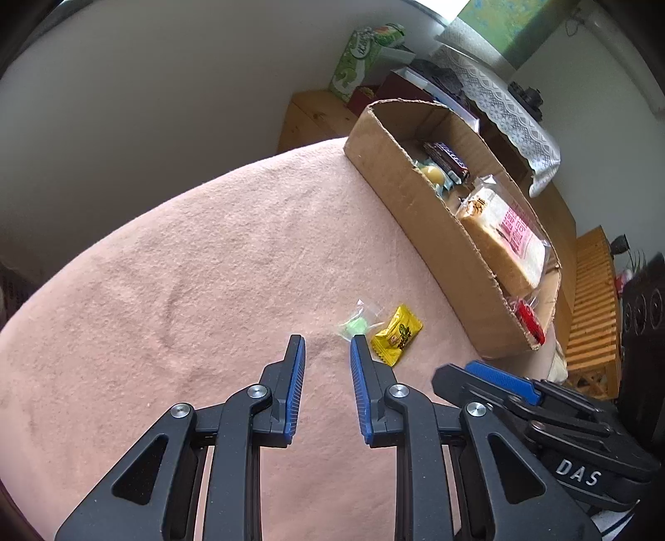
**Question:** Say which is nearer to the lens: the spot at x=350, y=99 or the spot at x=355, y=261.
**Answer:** The spot at x=355, y=261.

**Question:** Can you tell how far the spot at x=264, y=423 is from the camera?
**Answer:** 0.068 meters.

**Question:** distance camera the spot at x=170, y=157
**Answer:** 0.537 meters.

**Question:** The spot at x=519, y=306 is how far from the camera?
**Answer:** 0.150 meters.

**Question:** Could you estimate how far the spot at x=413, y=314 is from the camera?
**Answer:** 0.198 meters.

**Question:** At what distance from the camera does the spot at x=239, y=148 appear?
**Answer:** 0.712 meters.

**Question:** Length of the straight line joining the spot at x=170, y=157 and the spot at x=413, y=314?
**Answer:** 0.693 meters.

